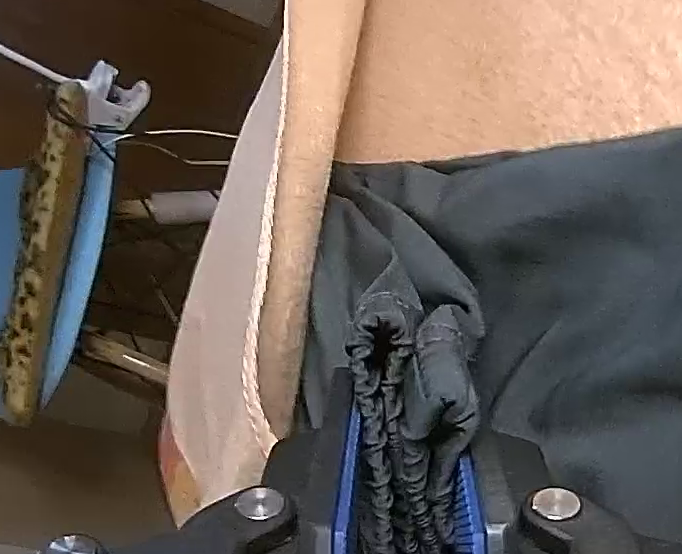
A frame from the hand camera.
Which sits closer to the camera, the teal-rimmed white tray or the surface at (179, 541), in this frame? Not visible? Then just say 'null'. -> null
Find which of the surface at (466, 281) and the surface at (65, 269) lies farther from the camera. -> the surface at (65, 269)
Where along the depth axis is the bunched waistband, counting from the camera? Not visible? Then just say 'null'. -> 10.4 cm
